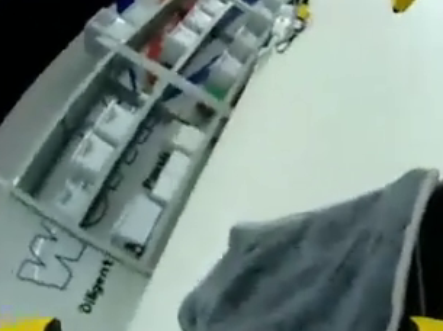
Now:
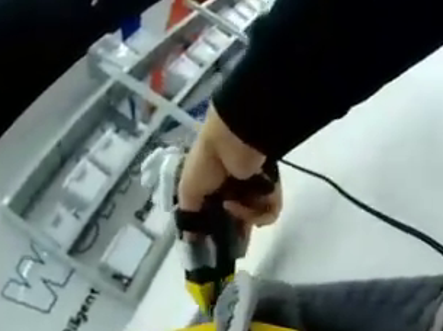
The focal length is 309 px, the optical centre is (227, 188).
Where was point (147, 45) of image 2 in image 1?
[143, 17]
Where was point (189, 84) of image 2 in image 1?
[188, 52]
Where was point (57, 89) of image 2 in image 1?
[56, 68]
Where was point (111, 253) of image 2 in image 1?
[122, 222]
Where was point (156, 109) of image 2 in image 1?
[156, 79]
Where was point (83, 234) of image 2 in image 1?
[93, 207]
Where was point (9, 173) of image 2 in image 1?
[15, 155]
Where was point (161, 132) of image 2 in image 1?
[164, 101]
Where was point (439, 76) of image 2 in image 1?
[424, 28]
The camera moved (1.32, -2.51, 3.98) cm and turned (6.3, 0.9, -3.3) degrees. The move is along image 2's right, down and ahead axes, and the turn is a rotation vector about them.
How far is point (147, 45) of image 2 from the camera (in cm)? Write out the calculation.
In image 1: (143, 17)
Lens distortion: too large to triangulate
Estimated depth ~ 289.1 cm
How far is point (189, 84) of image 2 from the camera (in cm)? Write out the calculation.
In image 1: (188, 52)
Lens distortion: too large to triangulate
Estimated depth ~ 290.4 cm
